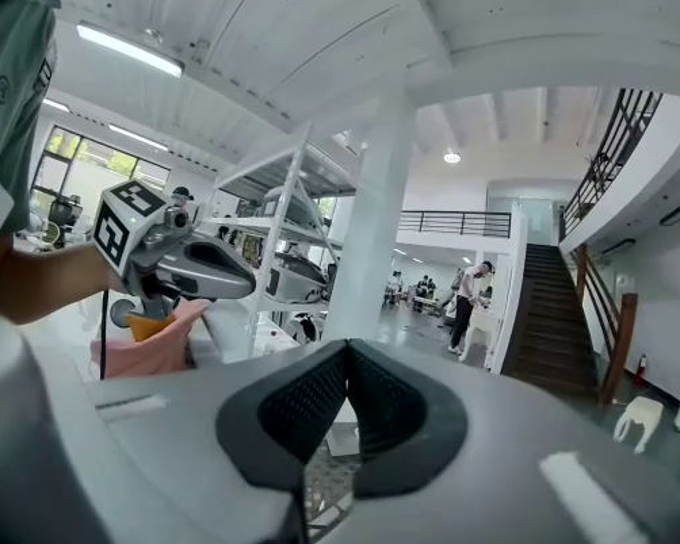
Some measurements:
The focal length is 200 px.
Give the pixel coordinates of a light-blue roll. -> no light-blue roll visible
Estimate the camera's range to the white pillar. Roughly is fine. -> 1.1 meters
